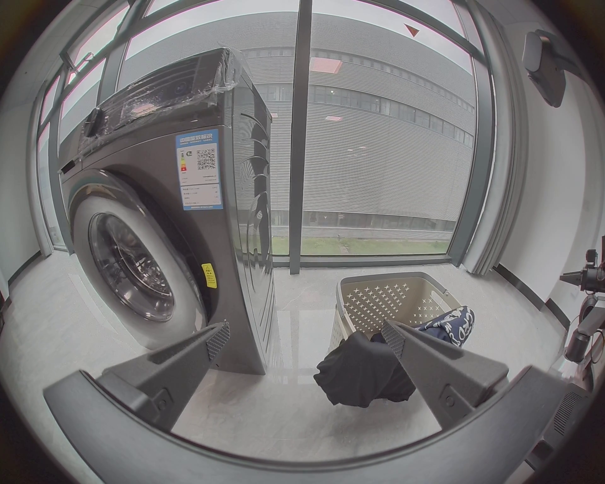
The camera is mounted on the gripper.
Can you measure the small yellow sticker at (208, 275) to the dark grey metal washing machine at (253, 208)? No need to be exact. About 17 centimetres apart.
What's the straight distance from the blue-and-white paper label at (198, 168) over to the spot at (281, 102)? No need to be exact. They're about 81 centimetres apart.
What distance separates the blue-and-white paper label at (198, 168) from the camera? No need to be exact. The blue-and-white paper label at (198, 168) sits about 19 centimetres away.
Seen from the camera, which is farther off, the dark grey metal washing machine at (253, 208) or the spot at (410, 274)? The farther one is the spot at (410, 274).
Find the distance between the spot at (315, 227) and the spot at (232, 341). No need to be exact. roughly 85 centimetres
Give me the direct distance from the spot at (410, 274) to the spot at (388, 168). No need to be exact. Roughly 74 centimetres.
